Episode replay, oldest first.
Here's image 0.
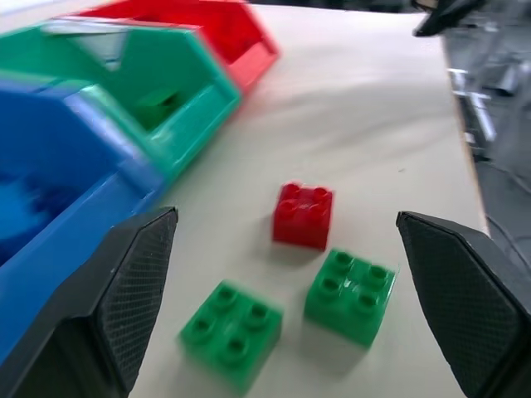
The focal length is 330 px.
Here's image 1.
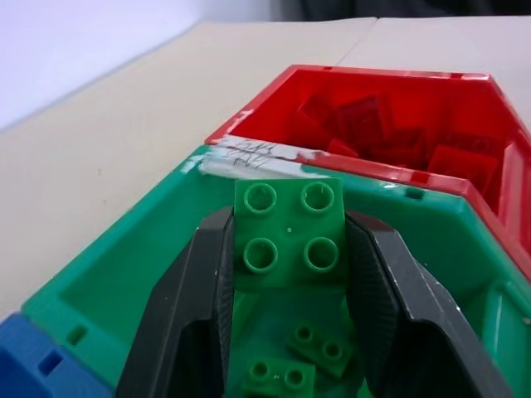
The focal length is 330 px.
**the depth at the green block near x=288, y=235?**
around 0.092 m

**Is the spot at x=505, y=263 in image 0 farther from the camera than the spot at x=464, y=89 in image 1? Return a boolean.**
false

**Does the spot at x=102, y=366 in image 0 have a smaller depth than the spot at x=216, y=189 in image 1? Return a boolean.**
true

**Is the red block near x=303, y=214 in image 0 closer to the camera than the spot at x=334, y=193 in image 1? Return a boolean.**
false

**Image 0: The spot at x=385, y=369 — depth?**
around 0.136 m

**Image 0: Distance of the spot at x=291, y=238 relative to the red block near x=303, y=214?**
around 0.016 m

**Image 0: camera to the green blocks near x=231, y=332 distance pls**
around 0.132 m

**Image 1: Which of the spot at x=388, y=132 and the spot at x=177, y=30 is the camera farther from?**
the spot at x=177, y=30

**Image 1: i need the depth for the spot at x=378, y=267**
around 0.068 m

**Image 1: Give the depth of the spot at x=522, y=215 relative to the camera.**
around 0.164 m

